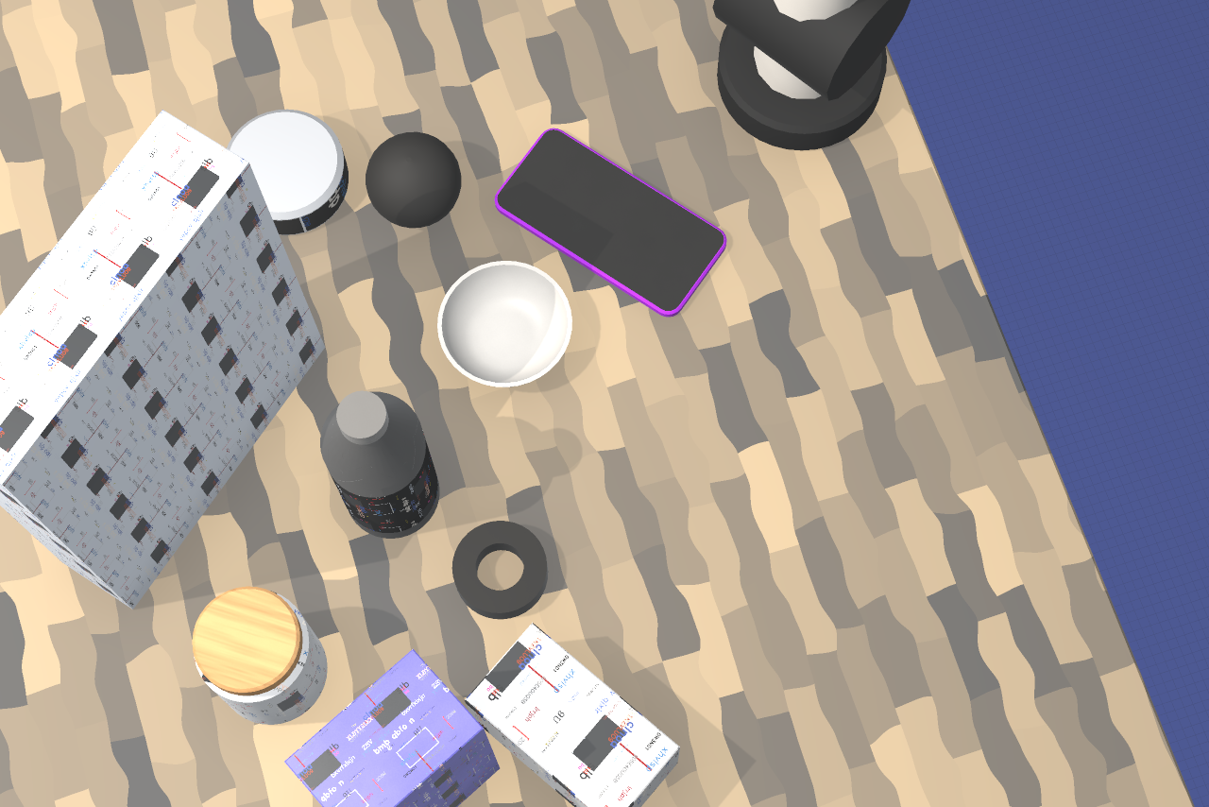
<question>I want to know how far the jar at pixel [259, 655] is from the camera.</question>
<answer>1.25 m</answer>
<question>Are the camera and the point at [500, 343] separated by more than 0.87 m? Return a boolean.</question>
<answer>True</answer>
<question>Compare the depth of the ball at pixel [413, 180] and the box at pixel [147, 358]. Which is farther?</question>
<answer>The ball</answer>
<question>From this vantage point, how far off is the point at [563, 263]?</question>
<answer>1.44 m</answer>
<question>depth of the point at [383, 361]</question>
<answer>1.42 m</answer>
<question>Could you estimate how far the point at [525, 190] is from the camera?</question>
<answer>1.45 m</answer>
<question>depth from camera for the point at [214, 690]</question>
<answer>1.26 m</answer>
<question>How far is it from the point at [58, 217] over to the jar at pixel [259, 655]?</question>
<answer>0.40 m</answer>
